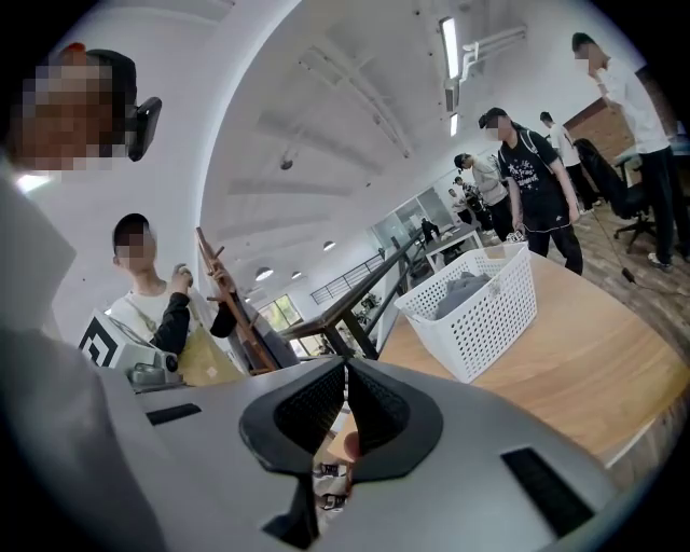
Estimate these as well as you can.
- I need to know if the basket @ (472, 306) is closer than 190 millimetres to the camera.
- No
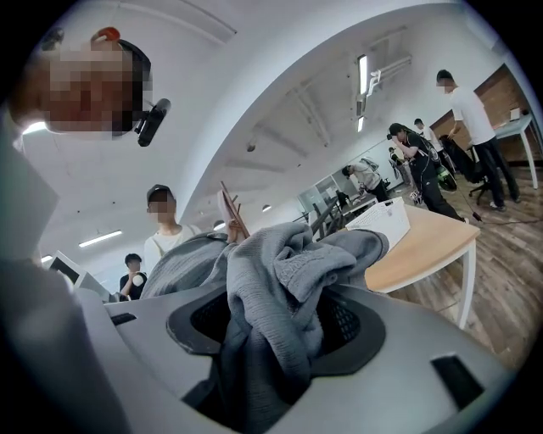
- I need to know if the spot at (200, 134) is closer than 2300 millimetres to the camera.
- Yes
